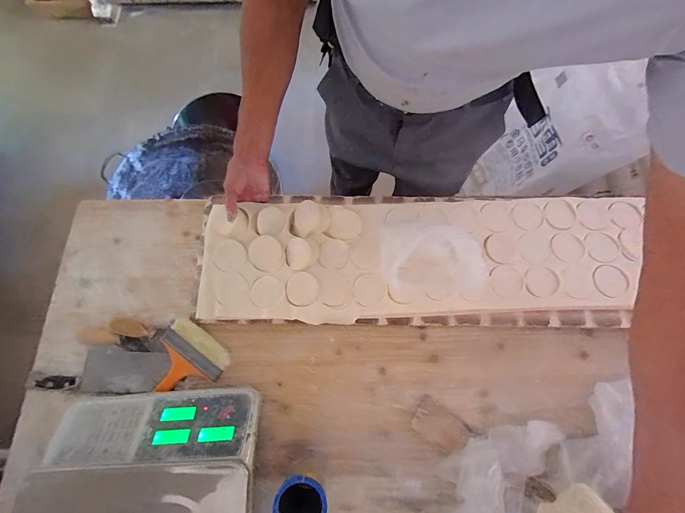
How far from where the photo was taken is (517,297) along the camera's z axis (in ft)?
1.969

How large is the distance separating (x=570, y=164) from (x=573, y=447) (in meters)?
0.842

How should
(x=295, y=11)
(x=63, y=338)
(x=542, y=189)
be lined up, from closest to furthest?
(x=295, y=11), (x=63, y=338), (x=542, y=189)

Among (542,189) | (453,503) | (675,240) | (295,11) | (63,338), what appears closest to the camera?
(675,240)

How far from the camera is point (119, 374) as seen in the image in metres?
0.582

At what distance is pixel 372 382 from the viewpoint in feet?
1.922

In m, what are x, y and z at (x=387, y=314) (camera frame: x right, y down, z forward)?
(0.087, 0.114, 0.592)

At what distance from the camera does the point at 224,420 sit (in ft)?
1.696

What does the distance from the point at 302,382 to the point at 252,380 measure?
9.6 centimetres

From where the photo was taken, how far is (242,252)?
0.615 m

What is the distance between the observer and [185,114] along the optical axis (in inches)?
51.95

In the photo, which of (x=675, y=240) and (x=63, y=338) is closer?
(x=675, y=240)

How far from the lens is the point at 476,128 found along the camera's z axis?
0.574m

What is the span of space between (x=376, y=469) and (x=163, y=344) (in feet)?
1.540

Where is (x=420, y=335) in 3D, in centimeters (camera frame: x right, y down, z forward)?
(16.0, 16.2, 62.1)

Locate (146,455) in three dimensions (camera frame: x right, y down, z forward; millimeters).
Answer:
(-313, 318, 484)

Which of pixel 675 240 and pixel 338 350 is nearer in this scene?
pixel 675 240

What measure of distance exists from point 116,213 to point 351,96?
0.605 m

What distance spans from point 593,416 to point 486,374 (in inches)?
7.33

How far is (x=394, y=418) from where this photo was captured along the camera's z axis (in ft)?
1.866

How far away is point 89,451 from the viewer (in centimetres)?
48.8

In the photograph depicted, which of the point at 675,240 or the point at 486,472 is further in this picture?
the point at 486,472

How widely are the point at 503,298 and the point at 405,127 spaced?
38.6 centimetres
